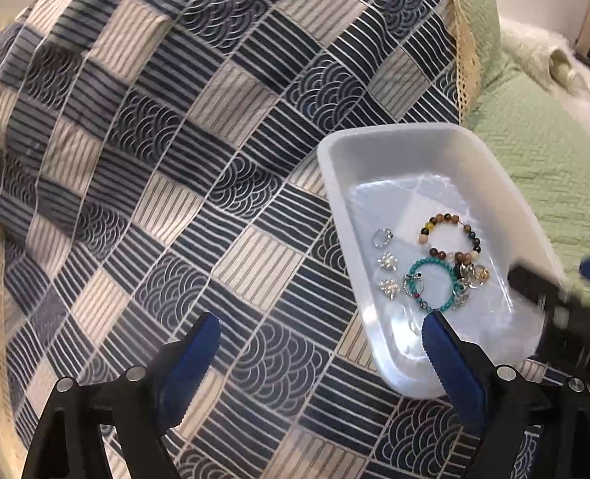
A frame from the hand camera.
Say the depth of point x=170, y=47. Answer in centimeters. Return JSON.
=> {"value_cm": 22}
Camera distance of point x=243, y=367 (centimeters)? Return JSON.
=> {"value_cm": 24}
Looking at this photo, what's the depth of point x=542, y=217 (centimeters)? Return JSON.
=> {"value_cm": 25}
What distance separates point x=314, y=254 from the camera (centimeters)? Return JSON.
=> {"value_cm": 30}
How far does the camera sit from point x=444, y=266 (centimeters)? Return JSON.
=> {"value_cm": 28}
